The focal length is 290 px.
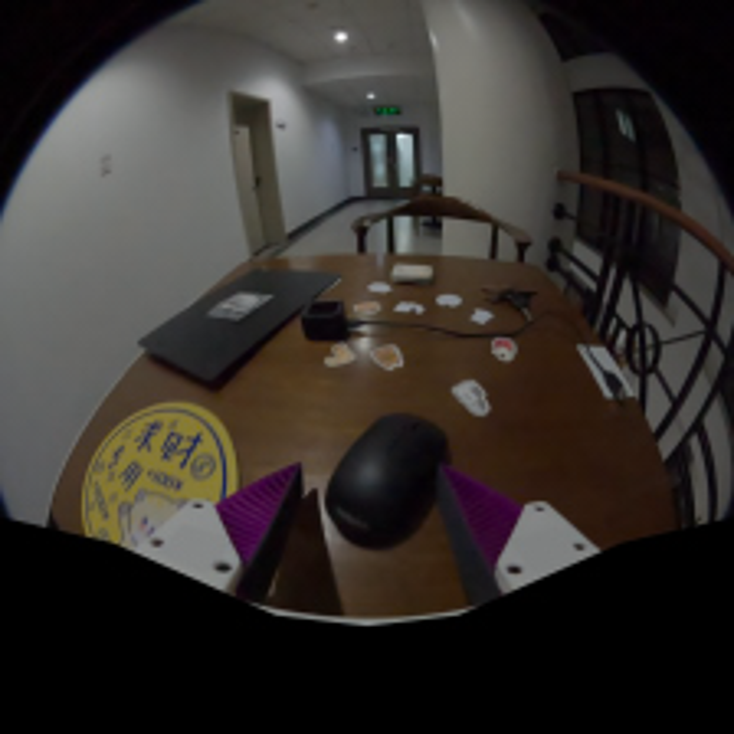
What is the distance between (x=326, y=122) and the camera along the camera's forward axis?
3.775 metres

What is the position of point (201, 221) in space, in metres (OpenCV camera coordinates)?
(-1.376, -1.200, 1.851)

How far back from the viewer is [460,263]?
0.540m

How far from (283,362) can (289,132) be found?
4123 mm

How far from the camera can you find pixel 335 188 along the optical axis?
5.017 meters

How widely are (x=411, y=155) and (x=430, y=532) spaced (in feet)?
22.875

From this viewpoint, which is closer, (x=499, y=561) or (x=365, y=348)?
(x=499, y=561)

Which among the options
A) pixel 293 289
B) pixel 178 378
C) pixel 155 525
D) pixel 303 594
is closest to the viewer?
pixel 303 594

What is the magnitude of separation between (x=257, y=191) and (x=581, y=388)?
12.504 feet

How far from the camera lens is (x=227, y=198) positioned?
209.3 cm

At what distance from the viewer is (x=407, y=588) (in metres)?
0.136

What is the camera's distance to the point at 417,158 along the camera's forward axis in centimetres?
512.3

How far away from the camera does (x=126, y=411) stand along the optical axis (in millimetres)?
263

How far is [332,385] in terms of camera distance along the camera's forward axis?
28.7cm

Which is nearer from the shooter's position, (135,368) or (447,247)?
(135,368)

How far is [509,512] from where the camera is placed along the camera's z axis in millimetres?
96

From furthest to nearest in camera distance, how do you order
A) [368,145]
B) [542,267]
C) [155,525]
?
[368,145]
[542,267]
[155,525]

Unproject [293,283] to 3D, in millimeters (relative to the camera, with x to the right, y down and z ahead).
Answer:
(-132, -147, 484)

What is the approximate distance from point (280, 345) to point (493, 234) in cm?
109.8

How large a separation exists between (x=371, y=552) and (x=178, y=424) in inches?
8.93

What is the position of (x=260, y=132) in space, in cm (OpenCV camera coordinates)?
(-127.7, -278.4, 234.3)

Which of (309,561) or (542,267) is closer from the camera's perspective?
(309,561)

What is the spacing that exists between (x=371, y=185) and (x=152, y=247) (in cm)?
571.2
